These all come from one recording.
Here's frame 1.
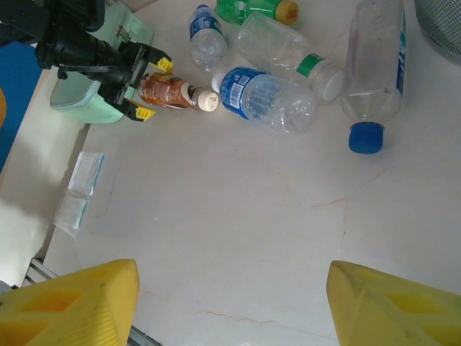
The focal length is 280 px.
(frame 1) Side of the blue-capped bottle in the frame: right.
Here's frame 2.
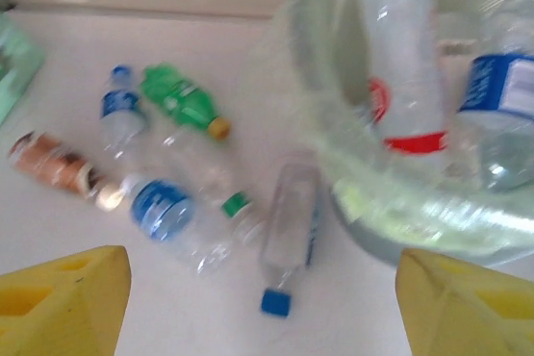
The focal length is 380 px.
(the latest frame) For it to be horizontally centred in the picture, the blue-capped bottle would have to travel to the left.
